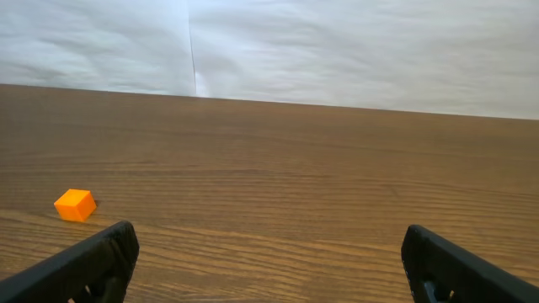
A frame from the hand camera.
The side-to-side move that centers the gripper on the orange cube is 22.0 centimetres left.
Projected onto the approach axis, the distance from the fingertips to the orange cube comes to 16.7 centimetres.
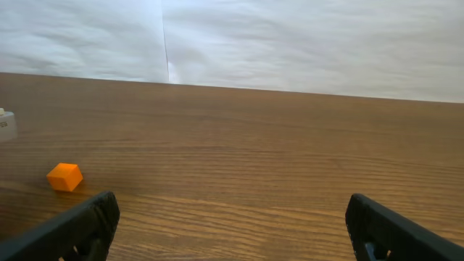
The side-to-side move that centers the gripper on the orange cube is 22.0 centimetres left.
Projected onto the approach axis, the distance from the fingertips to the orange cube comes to 16.7 centimetres.
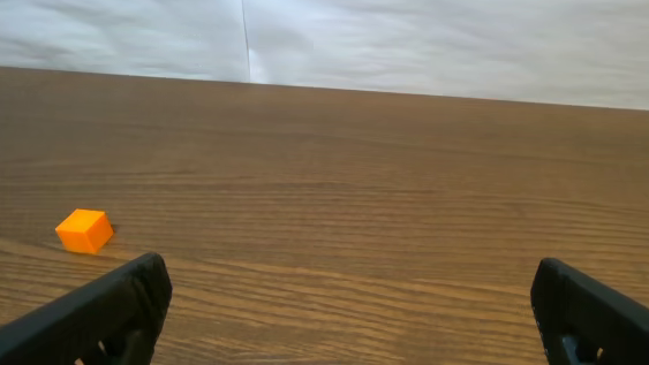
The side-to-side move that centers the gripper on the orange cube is 22.0 centimetres left.
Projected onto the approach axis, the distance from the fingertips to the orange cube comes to 16.7 centimetres.
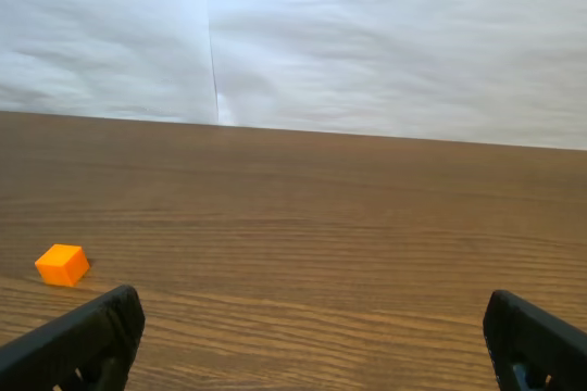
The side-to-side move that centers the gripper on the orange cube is 22.0 centimetres left.
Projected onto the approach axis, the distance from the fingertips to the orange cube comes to 16.8 centimetres.
